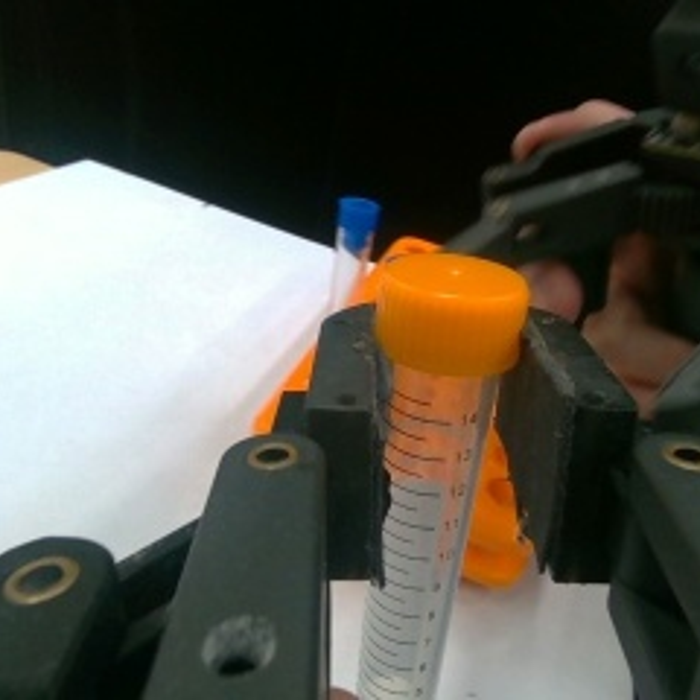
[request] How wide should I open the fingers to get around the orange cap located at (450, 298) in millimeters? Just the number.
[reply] 21
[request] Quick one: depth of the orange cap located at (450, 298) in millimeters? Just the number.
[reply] 90
